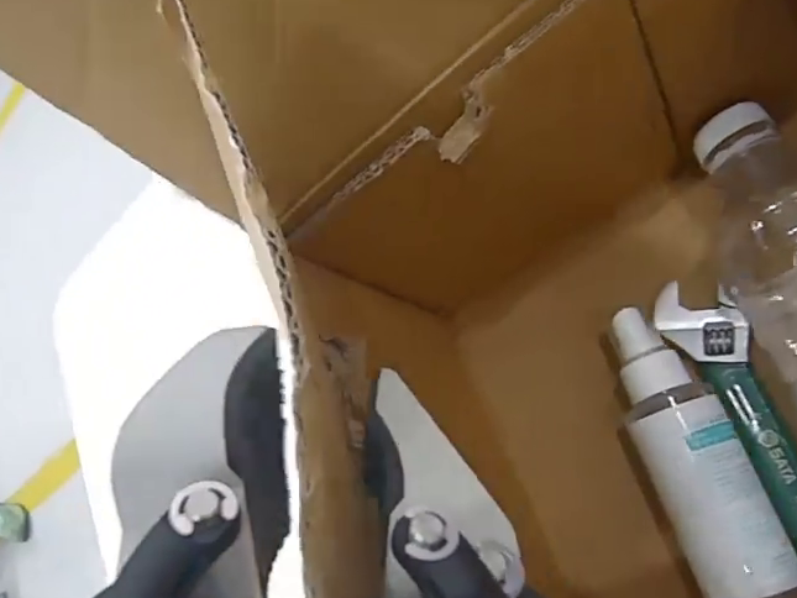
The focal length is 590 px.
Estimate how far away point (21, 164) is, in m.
1.992
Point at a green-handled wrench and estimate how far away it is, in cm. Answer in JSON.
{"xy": [714, 340], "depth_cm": 24.0}
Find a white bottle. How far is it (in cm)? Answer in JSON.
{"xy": [742, 557], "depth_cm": 22.8}
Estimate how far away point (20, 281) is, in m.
1.911
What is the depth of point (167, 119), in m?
0.183
